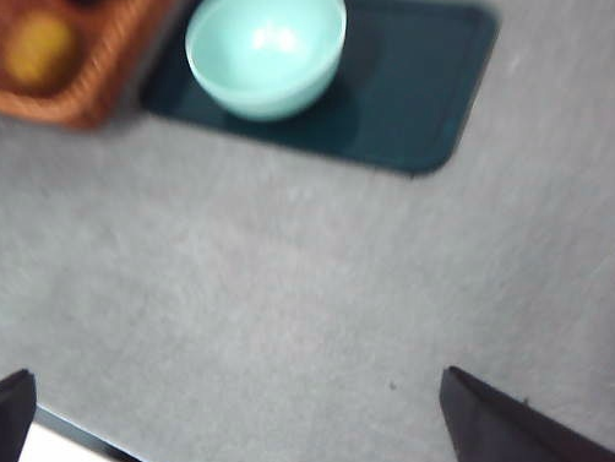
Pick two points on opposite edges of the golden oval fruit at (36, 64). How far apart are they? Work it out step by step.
True span ≈ 6.8 cm
Edge pixels: (24, 89), (59, 19)
Span in pixels = sqrt((59 - 24)^2 + (89 - 19)^2) = 78 px
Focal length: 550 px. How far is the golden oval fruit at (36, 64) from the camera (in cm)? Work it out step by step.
Depth = focal length * true span / span in pixels = 550 * 6.8 / 78 = 47.9 cm
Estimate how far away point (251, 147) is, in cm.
43.9
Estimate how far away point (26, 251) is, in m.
0.453
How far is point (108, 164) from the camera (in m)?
0.468
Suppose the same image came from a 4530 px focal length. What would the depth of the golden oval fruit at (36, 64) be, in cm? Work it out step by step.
Depth = focal length * true span / span in pixels = 4530 * 6.8 / 78 = 394.9 cm
